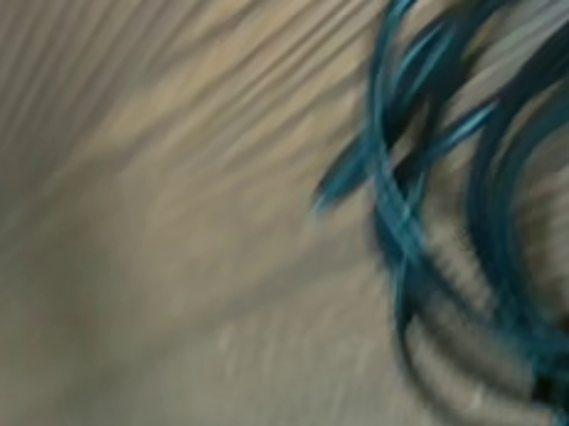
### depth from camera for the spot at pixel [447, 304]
Around 8.6 inches.

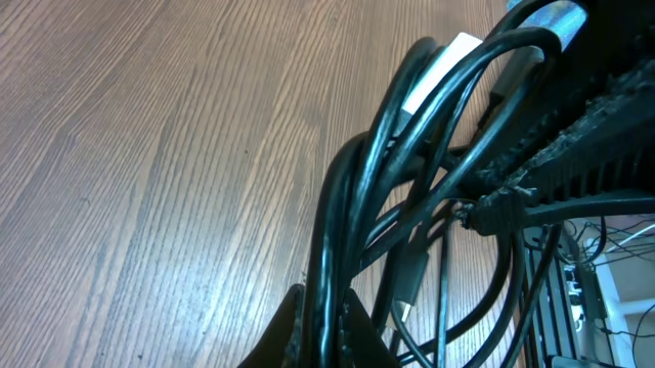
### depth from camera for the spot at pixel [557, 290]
Around 16.7 inches.

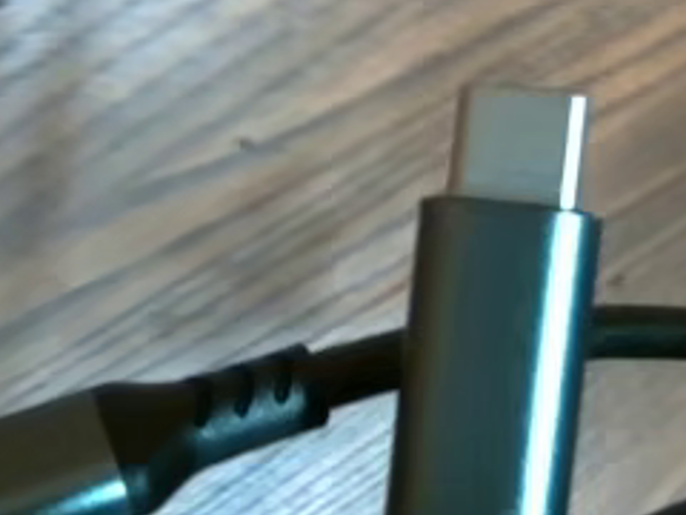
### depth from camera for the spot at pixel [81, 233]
Around 7.7 inches.

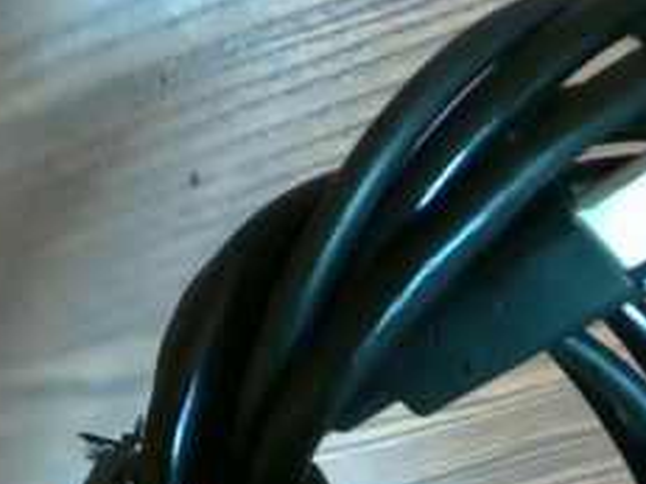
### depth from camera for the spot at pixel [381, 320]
Around 3.1 inches.

